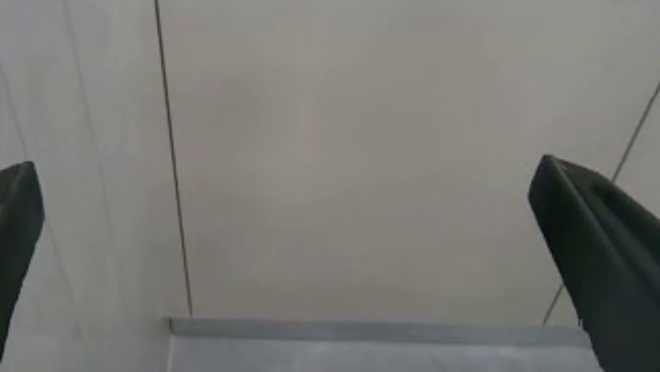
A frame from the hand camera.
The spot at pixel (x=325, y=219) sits 61.5 cm from the camera.
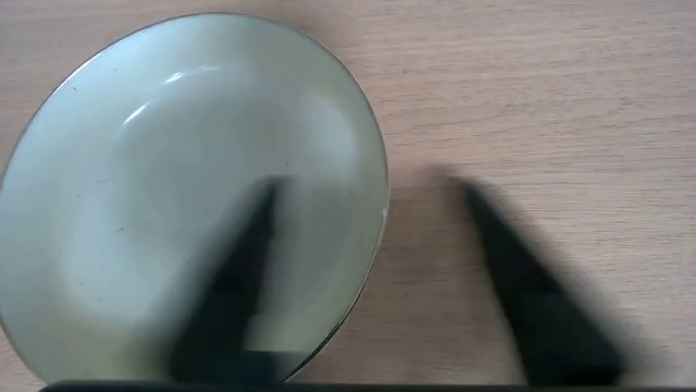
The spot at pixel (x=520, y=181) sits 14.4 cm from the camera.
